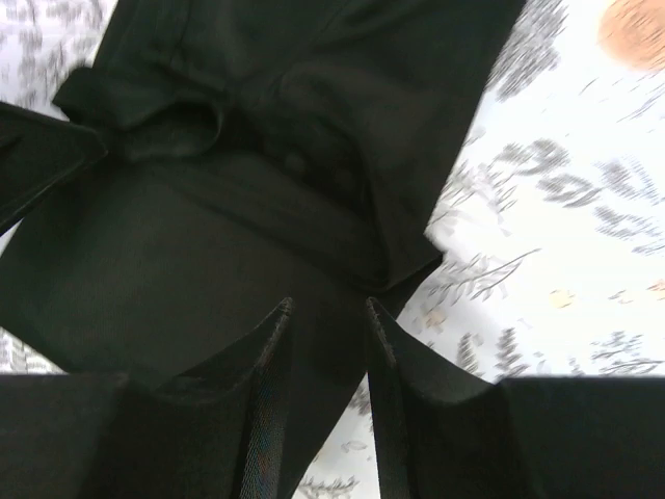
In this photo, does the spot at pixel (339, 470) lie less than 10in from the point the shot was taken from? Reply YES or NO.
YES

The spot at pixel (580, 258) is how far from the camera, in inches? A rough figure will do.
7

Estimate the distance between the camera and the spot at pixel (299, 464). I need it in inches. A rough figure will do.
8

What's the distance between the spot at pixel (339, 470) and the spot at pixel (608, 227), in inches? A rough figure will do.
7

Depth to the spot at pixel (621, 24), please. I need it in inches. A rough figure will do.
7

